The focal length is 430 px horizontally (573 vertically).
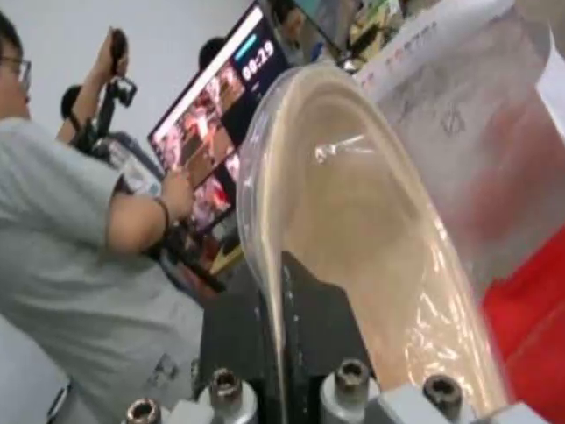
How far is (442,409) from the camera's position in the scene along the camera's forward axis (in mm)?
89

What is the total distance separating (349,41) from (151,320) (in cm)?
133.2

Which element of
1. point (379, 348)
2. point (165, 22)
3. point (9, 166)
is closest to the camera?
point (379, 348)

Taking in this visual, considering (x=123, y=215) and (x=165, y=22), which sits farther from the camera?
(x=165, y=22)

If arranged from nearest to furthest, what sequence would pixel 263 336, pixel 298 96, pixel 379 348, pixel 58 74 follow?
pixel 263 336 → pixel 298 96 → pixel 379 348 → pixel 58 74

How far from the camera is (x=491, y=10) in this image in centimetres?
39.1

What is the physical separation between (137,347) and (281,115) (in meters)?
0.810

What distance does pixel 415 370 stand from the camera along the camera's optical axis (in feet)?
0.641

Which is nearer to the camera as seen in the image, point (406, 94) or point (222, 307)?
point (222, 307)

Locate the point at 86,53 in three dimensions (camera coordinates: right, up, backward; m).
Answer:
(-1.506, 0.918, -3.171)

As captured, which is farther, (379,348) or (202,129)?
(202,129)

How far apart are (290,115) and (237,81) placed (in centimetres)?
119.8

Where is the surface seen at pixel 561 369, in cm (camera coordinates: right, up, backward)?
(13.3, -5.7, -21.8)

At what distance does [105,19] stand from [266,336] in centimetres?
379.1

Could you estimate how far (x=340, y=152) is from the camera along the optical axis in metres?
0.200

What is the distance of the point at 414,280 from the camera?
211mm

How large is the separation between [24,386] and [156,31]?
2.576 meters

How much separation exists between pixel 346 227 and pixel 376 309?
32 millimetres

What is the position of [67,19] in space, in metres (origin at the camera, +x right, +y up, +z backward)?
(-1.653, 1.111, -3.159)

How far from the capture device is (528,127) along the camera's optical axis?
0.434 metres

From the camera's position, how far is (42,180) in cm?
75.7

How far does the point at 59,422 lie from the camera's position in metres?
2.178

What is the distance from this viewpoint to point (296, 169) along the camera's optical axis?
176mm
